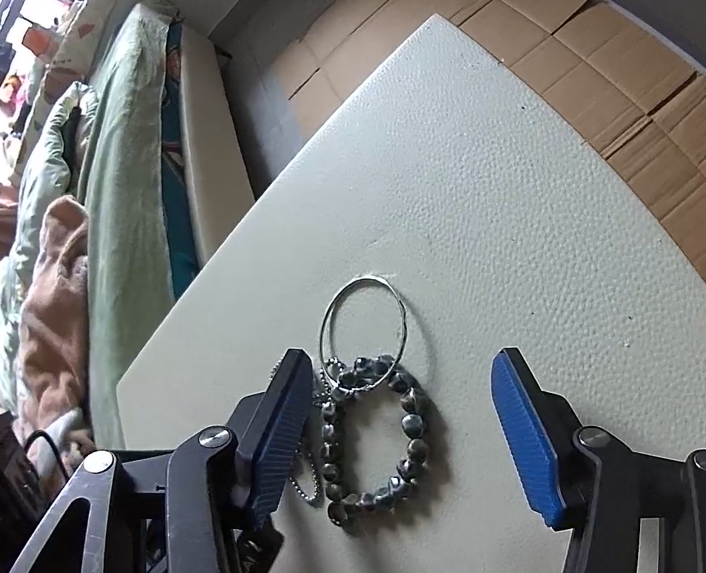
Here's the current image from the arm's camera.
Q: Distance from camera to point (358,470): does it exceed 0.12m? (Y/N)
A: Y
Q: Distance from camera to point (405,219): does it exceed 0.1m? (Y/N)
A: Y
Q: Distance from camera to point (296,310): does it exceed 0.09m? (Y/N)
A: Y
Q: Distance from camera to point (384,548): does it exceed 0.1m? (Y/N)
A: Y
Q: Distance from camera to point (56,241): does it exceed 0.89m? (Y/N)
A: N
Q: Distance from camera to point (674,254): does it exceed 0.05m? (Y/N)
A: Y
